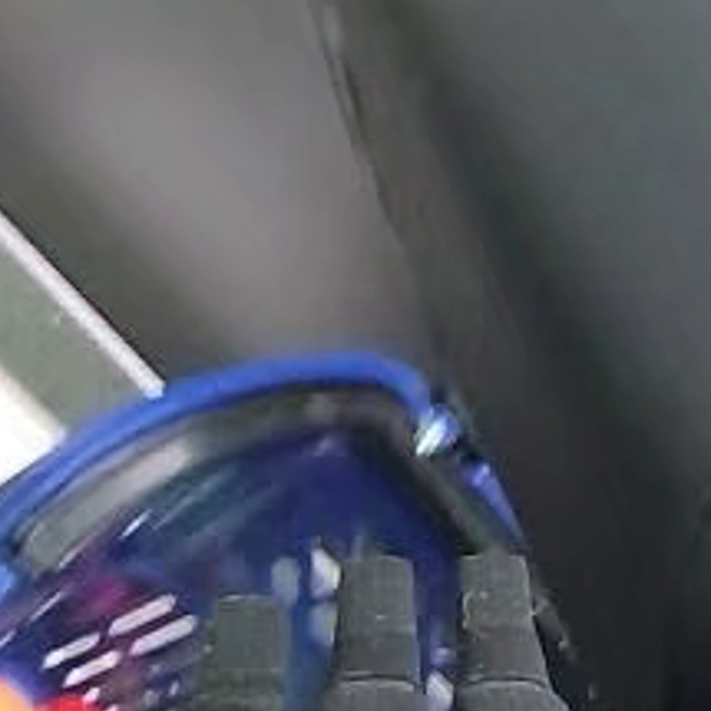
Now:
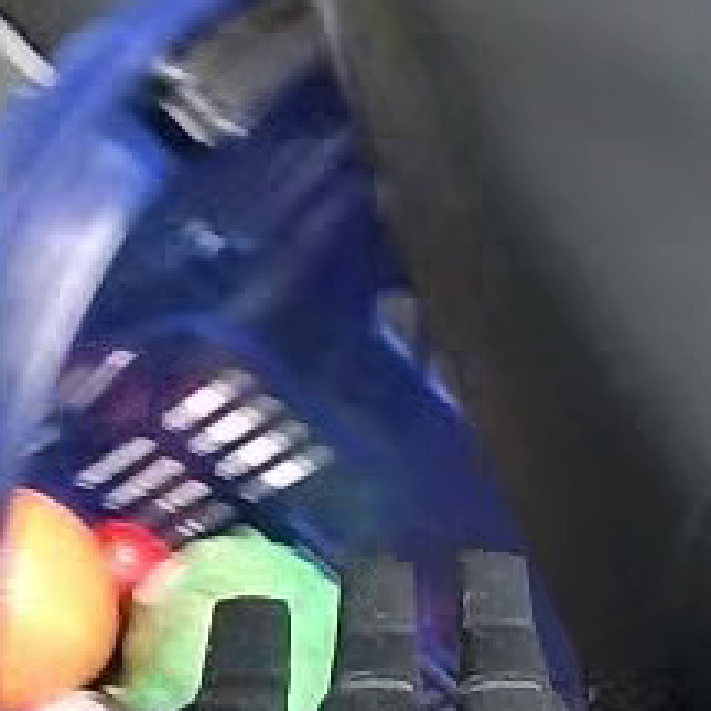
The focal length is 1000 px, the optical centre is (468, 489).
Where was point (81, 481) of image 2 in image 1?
[39, 664]
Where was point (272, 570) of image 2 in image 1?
out of view
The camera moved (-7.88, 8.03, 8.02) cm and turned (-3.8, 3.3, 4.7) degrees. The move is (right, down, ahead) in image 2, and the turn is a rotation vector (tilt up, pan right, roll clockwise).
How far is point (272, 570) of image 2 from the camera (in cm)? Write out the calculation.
Same point in image 1: out of view, so can't triangulate
Estimated depth ≈ 39.2 cm
